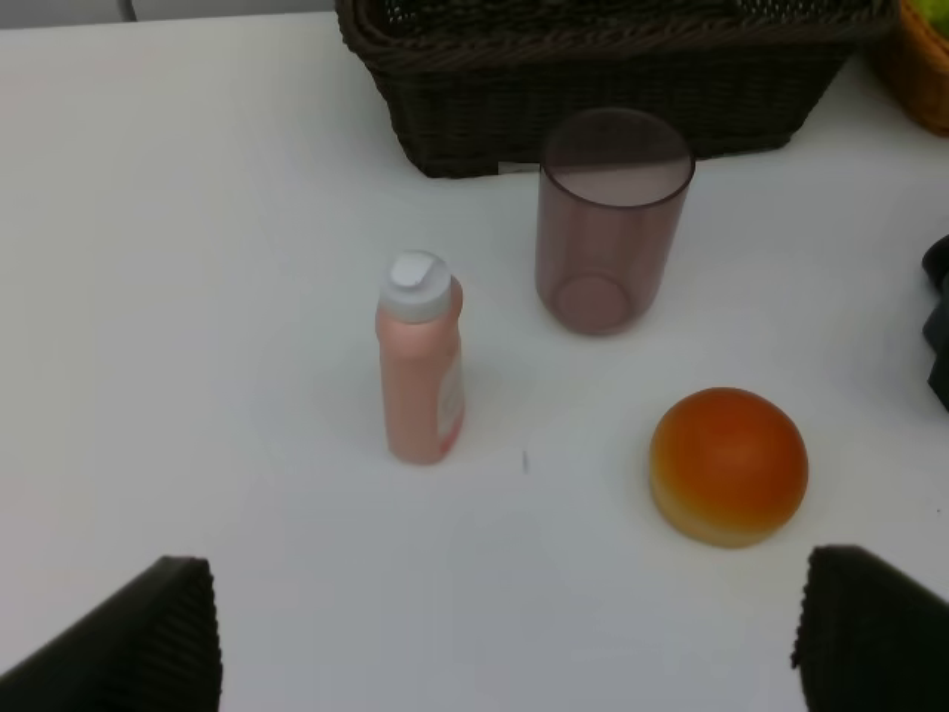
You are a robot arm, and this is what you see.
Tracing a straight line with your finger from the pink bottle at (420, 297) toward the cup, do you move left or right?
Right.

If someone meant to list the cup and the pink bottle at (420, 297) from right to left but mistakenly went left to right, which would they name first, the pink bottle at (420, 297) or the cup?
The pink bottle.

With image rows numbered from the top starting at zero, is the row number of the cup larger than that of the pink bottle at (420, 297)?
No.

